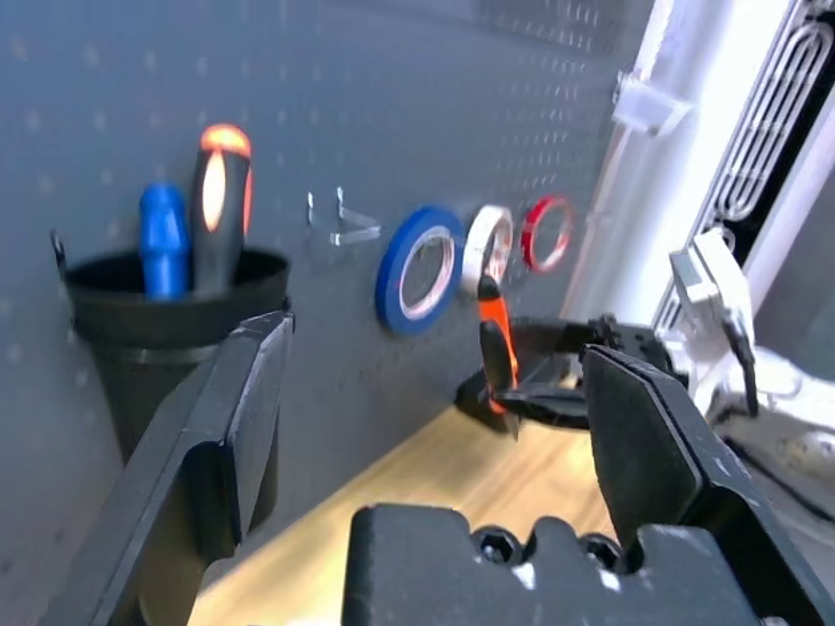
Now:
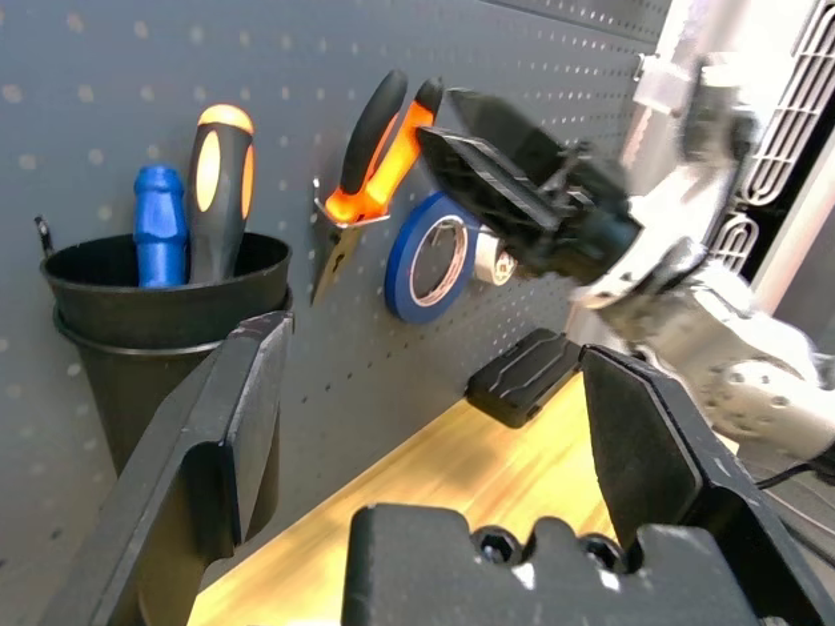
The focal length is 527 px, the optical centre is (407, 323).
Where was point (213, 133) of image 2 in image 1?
[218, 155]
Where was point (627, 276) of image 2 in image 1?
moved
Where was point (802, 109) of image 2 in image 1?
[772, 128]
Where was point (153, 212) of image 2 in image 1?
[158, 228]
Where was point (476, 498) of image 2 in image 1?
[465, 503]
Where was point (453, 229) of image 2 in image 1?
[440, 244]
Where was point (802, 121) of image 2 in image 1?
[773, 139]
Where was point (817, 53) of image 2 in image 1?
[784, 74]
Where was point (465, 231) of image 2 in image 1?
[452, 243]
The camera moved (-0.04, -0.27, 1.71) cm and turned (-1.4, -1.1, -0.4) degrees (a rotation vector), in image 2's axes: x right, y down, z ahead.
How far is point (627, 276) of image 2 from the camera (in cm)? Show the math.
Match in image 1: it moved, so can't triangulate
Estimated depth ≈ 32.0 cm
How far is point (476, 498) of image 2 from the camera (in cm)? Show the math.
Match in image 1: (465, 503)
Lens distortion: small
With the camera's turn undone = (465, 503) rotated by (1.4, 1.1, 0.4) degrees = (474, 490)
Shift in y = 490 - 498 = -8 px, too small to triangulate
Estimated depth ≈ 51.1 cm
